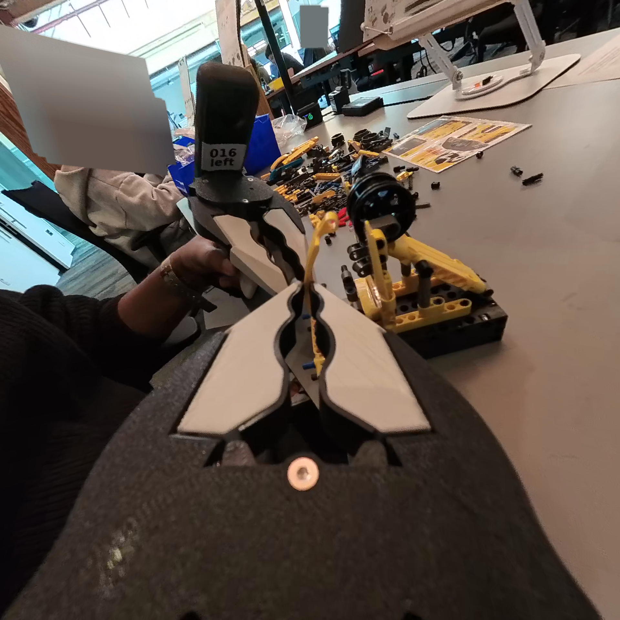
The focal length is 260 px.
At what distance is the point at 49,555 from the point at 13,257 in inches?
216.87

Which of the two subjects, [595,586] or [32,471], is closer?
[595,586]

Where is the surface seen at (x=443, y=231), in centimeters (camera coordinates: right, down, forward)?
(13.5, -7.9, 26.3)

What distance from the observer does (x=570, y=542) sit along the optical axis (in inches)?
4.18

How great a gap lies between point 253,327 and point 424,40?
0.63 meters

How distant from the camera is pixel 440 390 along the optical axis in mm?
75

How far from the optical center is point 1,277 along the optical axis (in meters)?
3.21

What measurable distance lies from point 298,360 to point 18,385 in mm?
230

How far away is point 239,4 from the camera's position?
1083mm

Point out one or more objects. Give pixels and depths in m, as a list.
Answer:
- black wheel (380, 204): 0.132 m
- seated person (110, 201): 1.026 m
- white stand (486, 80): 0.458 m
- printed sheet (459, 140): 0.381 m

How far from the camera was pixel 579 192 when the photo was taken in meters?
0.23

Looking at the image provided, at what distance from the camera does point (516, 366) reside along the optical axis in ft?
0.52

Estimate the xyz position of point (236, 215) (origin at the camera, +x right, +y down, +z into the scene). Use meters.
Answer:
(-0.067, -0.087, 0.238)

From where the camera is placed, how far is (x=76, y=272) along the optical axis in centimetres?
412.8

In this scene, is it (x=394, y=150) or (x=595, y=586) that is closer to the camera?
(x=595, y=586)

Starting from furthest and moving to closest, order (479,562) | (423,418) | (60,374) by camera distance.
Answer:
(60,374)
(423,418)
(479,562)

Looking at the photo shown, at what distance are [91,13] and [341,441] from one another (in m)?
7.55

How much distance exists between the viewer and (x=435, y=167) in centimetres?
35.8
